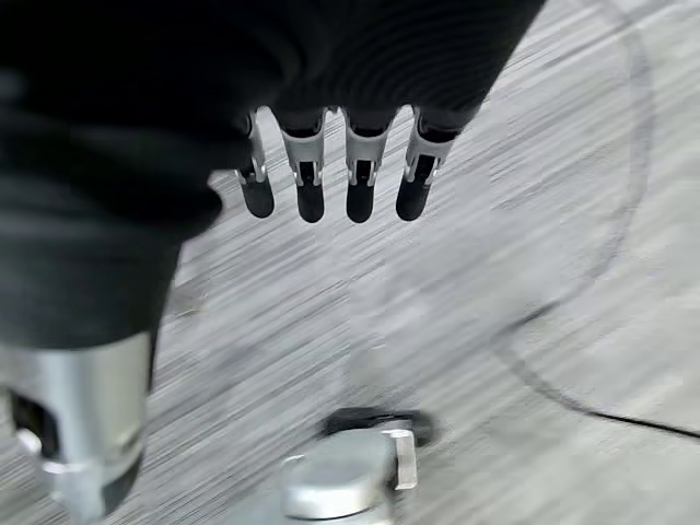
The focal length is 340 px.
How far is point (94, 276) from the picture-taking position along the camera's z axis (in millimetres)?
62

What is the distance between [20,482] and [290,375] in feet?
1.516

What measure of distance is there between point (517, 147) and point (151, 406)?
77.2cm

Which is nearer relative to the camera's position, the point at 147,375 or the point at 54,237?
the point at 54,237

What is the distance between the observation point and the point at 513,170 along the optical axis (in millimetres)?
610

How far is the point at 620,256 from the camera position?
0.591 metres

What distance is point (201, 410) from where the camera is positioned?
574 millimetres

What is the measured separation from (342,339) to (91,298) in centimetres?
53.1

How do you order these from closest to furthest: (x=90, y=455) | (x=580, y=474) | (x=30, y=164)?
(x=30, y=164), (x=90, y=455), (x=580, y=474)

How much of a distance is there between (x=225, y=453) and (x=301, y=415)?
13.5 cm

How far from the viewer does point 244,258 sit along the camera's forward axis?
0.600 metres

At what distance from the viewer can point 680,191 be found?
60.2cm

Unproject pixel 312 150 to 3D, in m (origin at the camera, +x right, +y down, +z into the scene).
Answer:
(-0.009, -0.054, 0.145)

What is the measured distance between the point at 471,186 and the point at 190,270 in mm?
512

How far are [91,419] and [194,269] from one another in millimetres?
559

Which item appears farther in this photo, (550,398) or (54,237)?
(550,398)

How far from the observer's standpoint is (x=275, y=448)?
557 mm

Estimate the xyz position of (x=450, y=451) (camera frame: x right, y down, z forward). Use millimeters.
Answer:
(188, 277, 559)

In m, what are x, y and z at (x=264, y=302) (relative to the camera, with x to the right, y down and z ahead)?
(-0.119, 0.040, 0.591)

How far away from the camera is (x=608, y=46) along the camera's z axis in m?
0.633

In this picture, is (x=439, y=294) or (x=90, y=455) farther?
(x=439, y=294)

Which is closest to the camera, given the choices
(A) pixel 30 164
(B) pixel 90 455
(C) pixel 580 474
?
(A) pixel 30 164

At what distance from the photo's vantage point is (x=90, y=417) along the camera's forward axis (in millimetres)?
73
